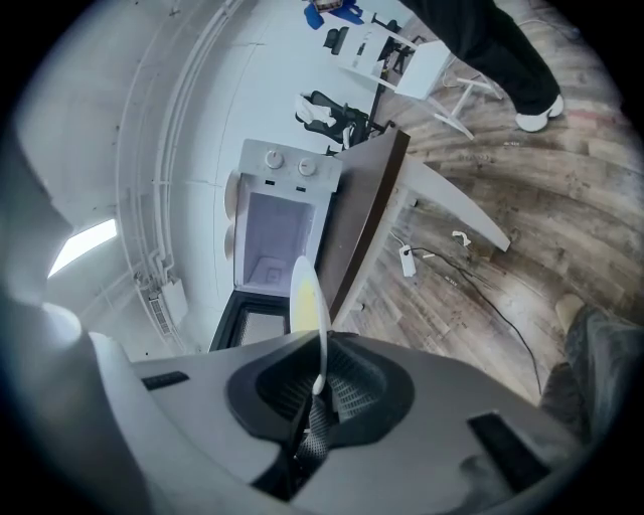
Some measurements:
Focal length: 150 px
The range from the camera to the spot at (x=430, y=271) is 81.9cm.
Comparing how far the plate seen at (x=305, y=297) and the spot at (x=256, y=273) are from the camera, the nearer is the plate seen at (x=305, y=297).
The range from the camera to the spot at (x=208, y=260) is 233.4cm.
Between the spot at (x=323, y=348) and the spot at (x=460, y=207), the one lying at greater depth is the spot at (x=460, y=207).
